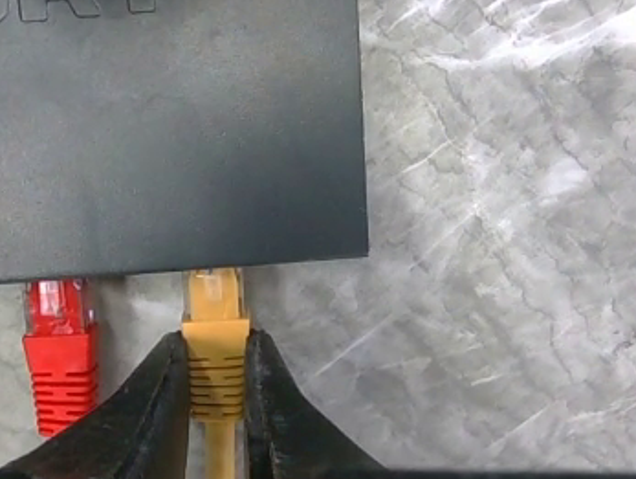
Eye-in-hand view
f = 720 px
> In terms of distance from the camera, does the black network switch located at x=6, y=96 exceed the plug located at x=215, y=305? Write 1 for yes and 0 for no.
0
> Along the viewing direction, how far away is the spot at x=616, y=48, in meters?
Its depth is about 0.154 m.
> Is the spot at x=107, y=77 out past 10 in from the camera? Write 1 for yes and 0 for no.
0
